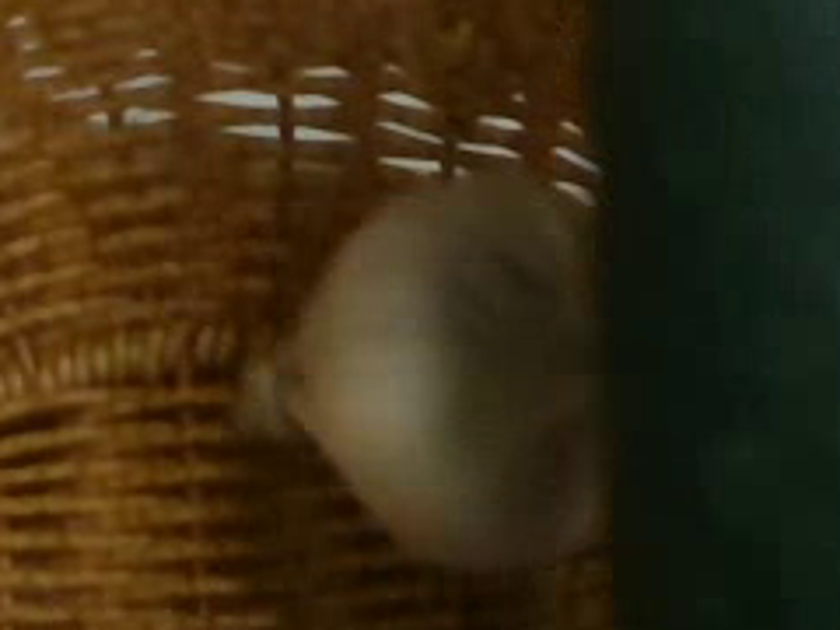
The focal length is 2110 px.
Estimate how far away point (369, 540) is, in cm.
27.7
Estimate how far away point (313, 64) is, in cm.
24.9
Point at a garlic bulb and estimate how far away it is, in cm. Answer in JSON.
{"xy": [449, 369], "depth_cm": 23.5}
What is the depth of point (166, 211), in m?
0.268
